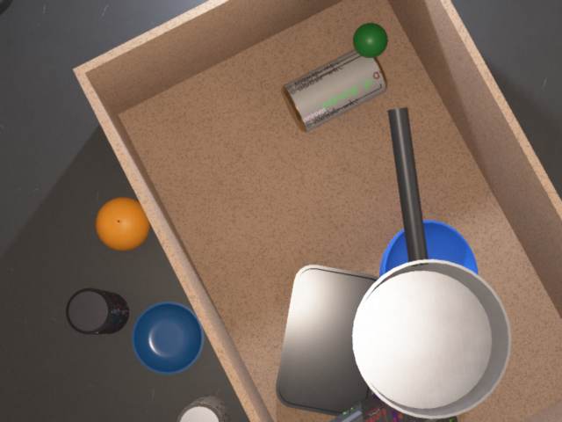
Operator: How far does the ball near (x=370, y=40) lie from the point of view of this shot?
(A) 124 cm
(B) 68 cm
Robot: A
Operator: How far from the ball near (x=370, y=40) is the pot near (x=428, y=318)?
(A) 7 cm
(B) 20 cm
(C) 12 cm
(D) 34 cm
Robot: D
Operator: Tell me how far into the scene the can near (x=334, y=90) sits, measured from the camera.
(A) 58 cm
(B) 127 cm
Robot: B
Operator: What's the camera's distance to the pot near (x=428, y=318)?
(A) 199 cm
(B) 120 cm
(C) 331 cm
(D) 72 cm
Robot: B
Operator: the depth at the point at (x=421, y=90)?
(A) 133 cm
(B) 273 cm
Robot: A
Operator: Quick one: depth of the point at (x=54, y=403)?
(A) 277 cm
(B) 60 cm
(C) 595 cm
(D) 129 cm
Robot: D
